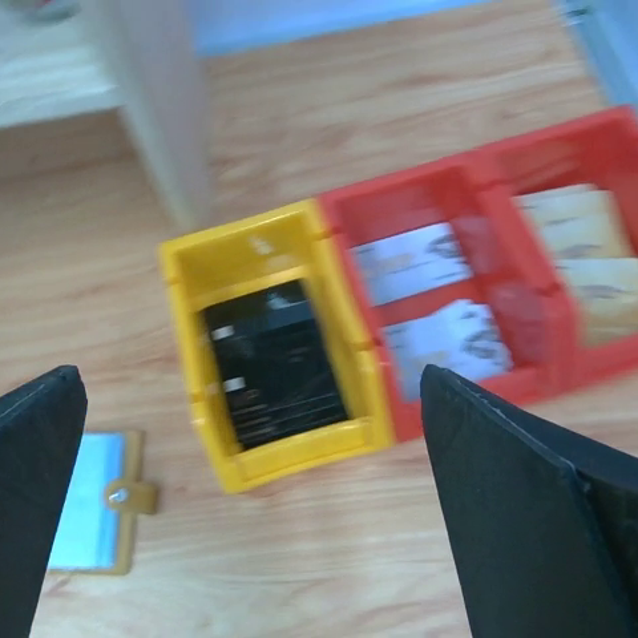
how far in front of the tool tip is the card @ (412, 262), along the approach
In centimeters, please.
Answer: About 25.0 cm, forward only.
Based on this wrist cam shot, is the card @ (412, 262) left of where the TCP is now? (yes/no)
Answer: No.
